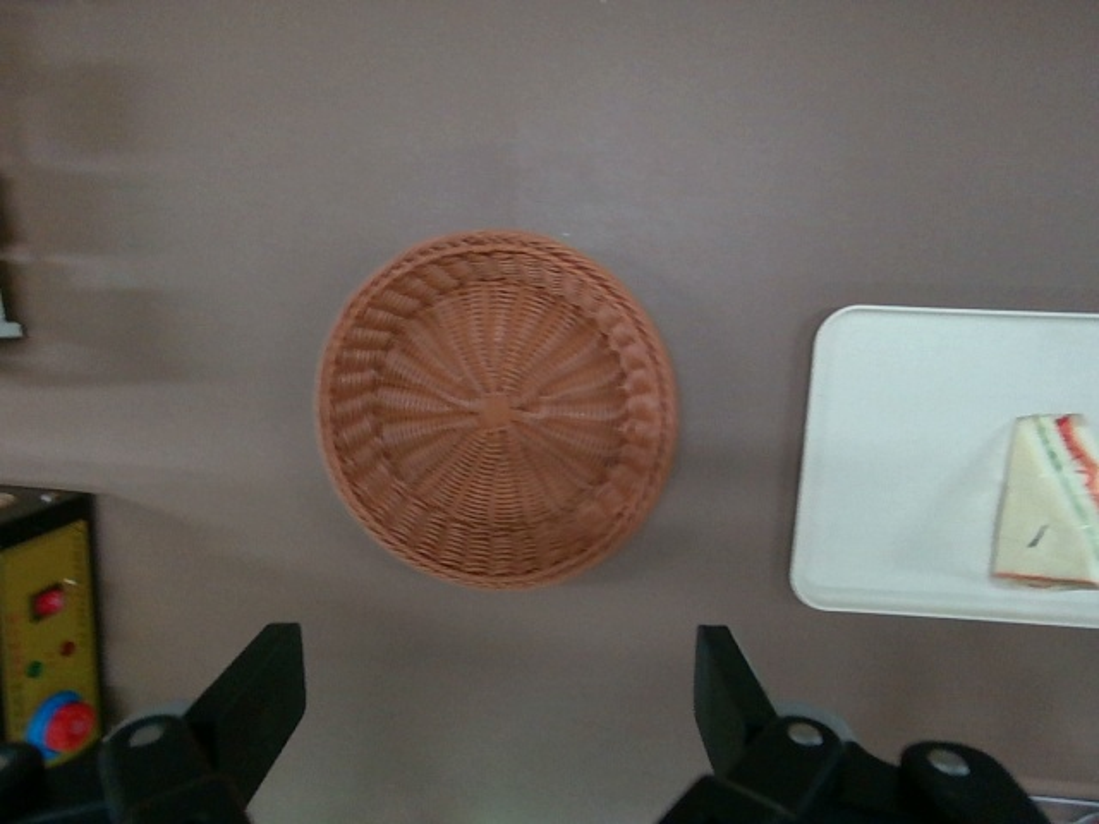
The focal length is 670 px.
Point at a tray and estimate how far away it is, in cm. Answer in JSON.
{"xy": [893, 466], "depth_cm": 56.3}
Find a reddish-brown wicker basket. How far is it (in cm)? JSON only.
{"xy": [497, 407], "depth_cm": 57.5}
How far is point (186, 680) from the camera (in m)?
0.66
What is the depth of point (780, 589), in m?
0.59
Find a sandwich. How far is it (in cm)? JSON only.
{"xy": [1050, 526], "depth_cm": 56.0}
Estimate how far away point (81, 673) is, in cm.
63.1
